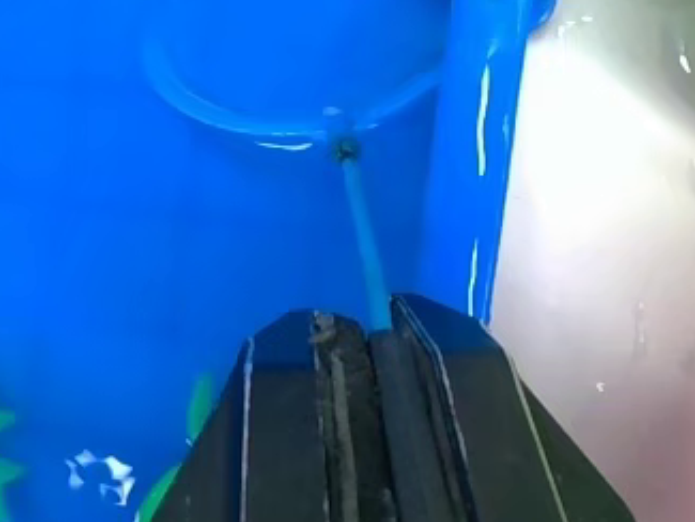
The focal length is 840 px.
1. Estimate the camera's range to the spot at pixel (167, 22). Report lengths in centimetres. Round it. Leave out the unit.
20
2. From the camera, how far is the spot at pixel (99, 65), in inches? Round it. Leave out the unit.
8
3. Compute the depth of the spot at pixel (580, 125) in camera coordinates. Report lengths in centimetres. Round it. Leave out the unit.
19
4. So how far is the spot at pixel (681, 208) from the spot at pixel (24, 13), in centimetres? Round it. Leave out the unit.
16
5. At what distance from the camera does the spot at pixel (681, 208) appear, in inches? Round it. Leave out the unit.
7
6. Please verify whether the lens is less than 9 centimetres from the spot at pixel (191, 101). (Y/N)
N
